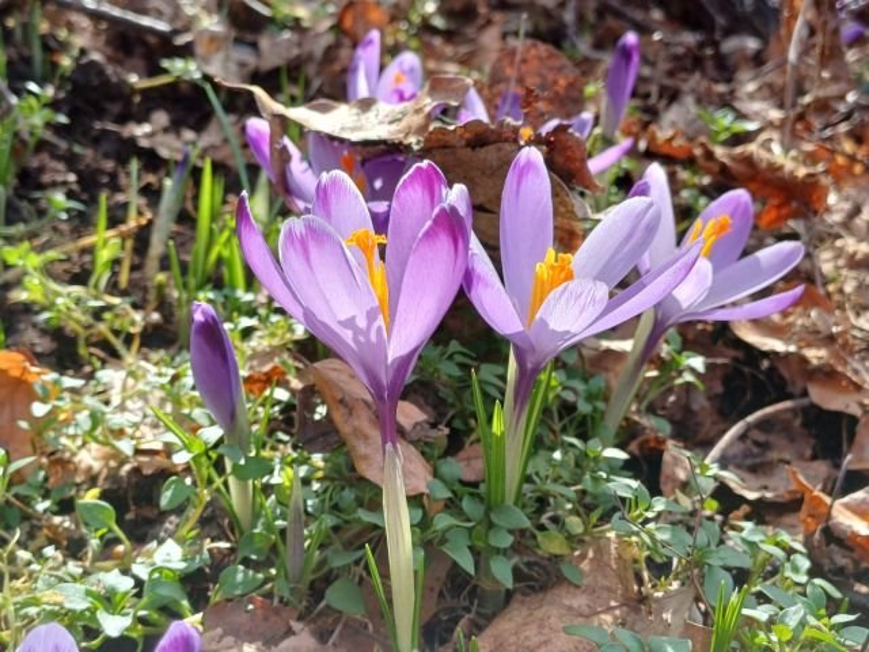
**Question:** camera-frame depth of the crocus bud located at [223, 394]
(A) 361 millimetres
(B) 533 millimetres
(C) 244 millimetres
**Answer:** A

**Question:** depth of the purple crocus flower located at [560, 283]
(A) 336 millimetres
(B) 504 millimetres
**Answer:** A

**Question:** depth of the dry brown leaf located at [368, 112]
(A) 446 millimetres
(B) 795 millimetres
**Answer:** A

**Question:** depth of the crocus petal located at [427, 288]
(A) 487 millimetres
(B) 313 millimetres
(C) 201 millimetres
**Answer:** B

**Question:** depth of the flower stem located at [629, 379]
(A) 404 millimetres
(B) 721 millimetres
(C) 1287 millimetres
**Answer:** A

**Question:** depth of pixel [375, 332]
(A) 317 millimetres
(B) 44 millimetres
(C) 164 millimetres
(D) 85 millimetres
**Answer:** A

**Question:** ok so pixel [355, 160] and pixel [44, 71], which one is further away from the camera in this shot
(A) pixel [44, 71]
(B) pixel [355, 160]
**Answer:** A

